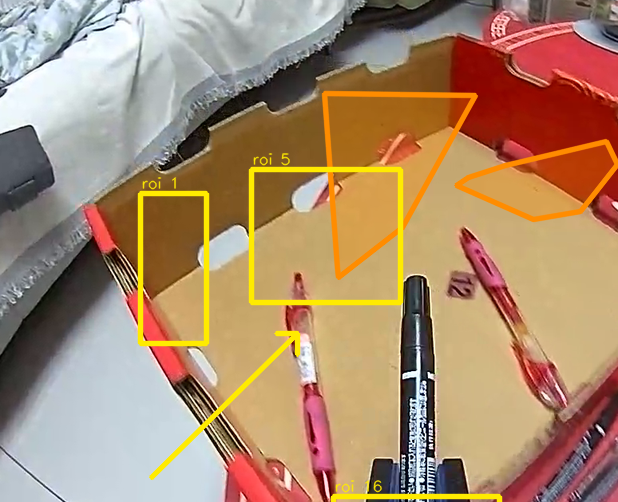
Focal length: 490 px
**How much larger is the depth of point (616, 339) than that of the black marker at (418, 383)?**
10.7 cm.

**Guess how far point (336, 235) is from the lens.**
Roughly 32.8 cm from the viewpoint.

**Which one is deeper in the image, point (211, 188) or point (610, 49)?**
That's point (610, 49).

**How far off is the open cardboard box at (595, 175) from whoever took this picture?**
The open cardboard box at (595, 175) sits about 29.1 cm away.

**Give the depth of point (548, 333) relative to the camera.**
24.2 cm from the camera.

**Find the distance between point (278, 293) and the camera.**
30.2 cm from the camera.

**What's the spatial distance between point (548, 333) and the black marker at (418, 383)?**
Somewhere around 15.7 cm.

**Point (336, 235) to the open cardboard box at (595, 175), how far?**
About 18.2 cm.

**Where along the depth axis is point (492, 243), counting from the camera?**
Roughly 29.7 cm from the viewpoint.

